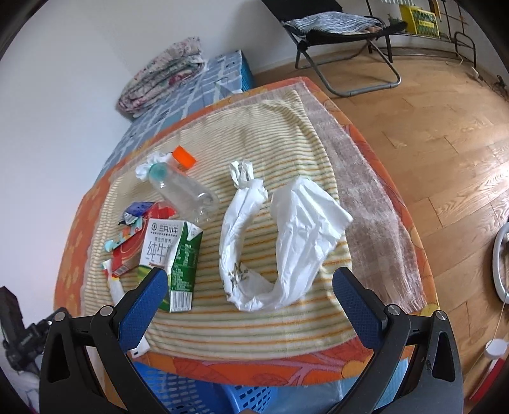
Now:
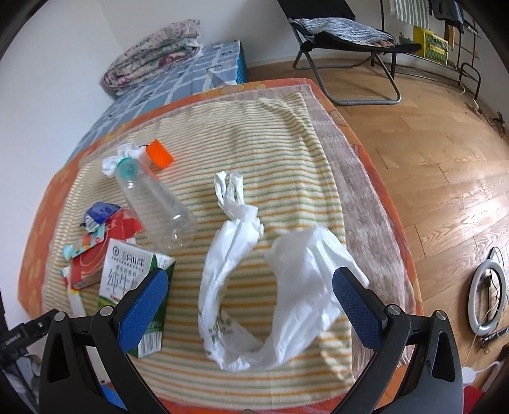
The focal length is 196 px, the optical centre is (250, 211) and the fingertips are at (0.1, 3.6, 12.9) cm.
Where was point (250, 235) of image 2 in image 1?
[257, 198]
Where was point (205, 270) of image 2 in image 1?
[223, 224]
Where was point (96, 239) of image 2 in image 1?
[135, 229]
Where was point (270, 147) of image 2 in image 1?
[272, 138]
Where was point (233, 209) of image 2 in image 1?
[245, 185]
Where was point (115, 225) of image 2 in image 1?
[152, 215]
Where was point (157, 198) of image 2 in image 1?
[186, 186]
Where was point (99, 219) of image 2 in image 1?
[137, 214]
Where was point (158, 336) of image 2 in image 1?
[189, 296]
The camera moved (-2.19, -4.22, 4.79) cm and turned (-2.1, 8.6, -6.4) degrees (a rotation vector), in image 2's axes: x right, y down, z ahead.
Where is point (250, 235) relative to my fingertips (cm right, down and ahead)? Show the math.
Match in image 1: (257, 198)
Lens distortion: small
Corrected for the turn = (257, 198) rotated by (2.1, -8.6, 6.4) degrees = (229, 190)
Disparity in y = 190 - 235 = -45 px
Pixels from centre = 190 - 211 = -21 px
Depth = (focal length * move down - pixels from centre * move ahead) / disparity = (196 * (-4.22) - (-21) * 4.79) / (-45) = (-827.12 - (-100.59)) / (-45) = -726.53 / (-45) = 16.1 cm
Right of the camera = (x - centre x) * depth / focal length = (250 - 250) * 16.1 / 196 = 0.0 cm
Down from the camera = (y - centre y) * depth / focal length = (235 - 211) * 16.1 / 196 = 2.0 cm
Offset = (right, down, depth) - fingertips = (0.0, 2.0, 16.1) - (0.1, 3.6, 12.9) = (-0.1, -1.6, 3.2) cm
Would the fingertips close on that exact spot? no
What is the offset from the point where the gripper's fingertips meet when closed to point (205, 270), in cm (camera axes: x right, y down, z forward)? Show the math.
Match in image 1: (223, 224)
Lens distortion: small
Corrected for the turn = (223, 224) rotated by (2.1, -8.6, 6.4) degrees = (191, 212)
Disparity in y = 212 - 270 = -58 px
Pixels from centre = 212 - 211 = 1 px
Depth = (focal length * move down - pixels from centre * move ahead) / disparity = (196 * (-4.22) - 1 * 4.79) / (-58) = (-827.12 - 4.79) / (-58) = -831.91 / (-58) = 14.3 cm
Right of the camera: about -3.5 cm
Down from the camera: about 4.5 cm
Offset = (right, down, depth) - fingertips = (-3.5, 4.5, 14.3) - (0.1, 3.6, 12.9) = (-3.6, 0.9, 1.4) cm
Would the fingertips close on that exact spot? maybe
